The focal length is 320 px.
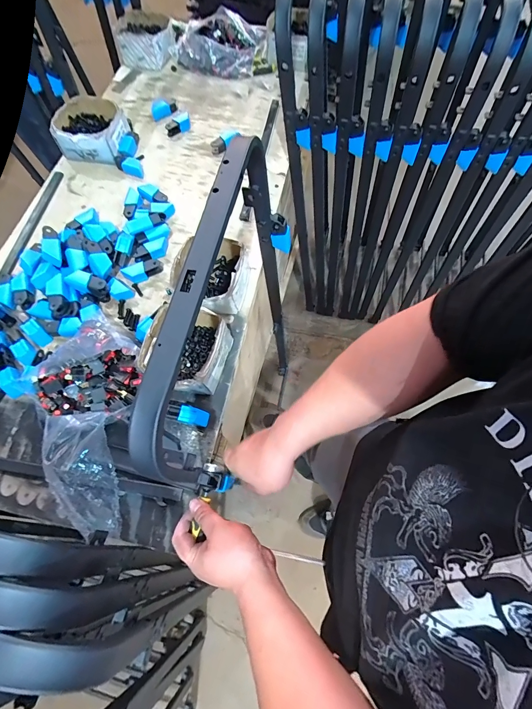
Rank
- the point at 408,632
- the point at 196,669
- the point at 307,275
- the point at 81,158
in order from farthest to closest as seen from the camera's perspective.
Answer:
the point at 307,275 > the point at 196,669 > the point at 81,158 > the point at 408,632

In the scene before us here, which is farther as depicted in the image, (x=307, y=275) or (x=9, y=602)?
(x=307, y=275)

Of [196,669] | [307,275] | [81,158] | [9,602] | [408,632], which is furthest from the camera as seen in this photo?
[307,275]

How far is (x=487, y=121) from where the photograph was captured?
77.7 centimetres

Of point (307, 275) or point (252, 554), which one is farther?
point (307, 275)

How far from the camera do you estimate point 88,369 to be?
1.956 feet

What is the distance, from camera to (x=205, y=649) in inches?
45.51

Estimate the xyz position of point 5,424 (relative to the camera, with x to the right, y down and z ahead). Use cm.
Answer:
(-49.8, 13.4, 62.0)

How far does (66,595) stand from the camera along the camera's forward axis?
288 millimetres

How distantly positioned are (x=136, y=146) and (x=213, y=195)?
2.494 ft

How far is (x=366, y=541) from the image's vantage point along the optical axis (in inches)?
11.85

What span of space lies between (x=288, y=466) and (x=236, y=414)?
647 mm

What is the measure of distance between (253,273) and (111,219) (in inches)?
16.49

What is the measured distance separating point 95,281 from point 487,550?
74.6 centimetres

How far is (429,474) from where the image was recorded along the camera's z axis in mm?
275

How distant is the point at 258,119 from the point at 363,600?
1269 mm

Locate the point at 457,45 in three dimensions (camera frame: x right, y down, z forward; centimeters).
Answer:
(37.5, -60.5, 63.6)

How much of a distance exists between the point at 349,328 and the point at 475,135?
2.989ft

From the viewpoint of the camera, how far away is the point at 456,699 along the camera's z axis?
21.0 cm

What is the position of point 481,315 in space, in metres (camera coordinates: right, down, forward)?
(0.189, -0.034, 0.285)

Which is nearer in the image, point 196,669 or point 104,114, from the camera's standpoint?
point 104,114

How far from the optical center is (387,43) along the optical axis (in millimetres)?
812

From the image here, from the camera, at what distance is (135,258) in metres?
0.769
